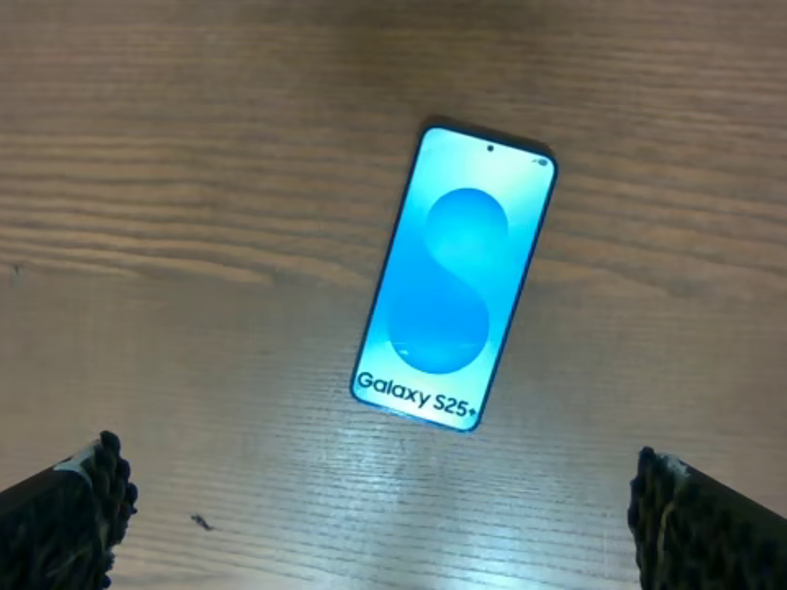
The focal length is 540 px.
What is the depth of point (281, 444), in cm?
31.2
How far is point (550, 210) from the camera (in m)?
0.290
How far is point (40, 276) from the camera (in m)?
0.314
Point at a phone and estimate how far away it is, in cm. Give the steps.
Position in the image: (484, 172)
Opposite edges: (414, 417), (495, 132)
Size in the image = √((495 - 414)² + (417 - 132)²) = 296 px
Physical size ≈ 16.2 cm
Depth = focal length · physical size / size in the image = 540 · 16.2 / 296 = 29.6 cm
